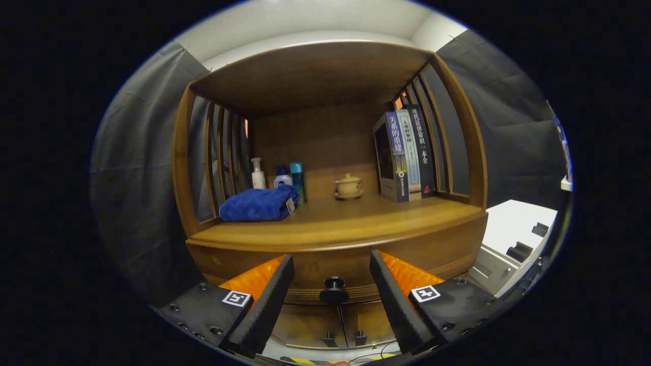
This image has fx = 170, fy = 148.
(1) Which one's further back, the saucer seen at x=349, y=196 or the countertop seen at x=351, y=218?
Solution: saucer
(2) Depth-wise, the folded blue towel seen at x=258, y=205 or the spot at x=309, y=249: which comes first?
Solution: spot at x=309, y=249
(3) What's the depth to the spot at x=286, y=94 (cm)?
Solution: 40.4
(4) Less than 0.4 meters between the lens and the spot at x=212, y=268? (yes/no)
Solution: Yes
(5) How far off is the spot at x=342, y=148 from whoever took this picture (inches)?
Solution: 22.0
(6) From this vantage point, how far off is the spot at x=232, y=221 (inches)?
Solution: 13.6
